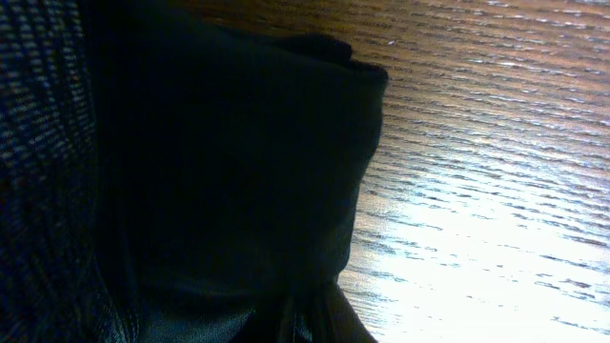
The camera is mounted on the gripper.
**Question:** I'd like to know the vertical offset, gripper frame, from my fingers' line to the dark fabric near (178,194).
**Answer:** Just 30mm up.

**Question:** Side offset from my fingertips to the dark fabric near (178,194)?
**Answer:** Maybe 34mm left.

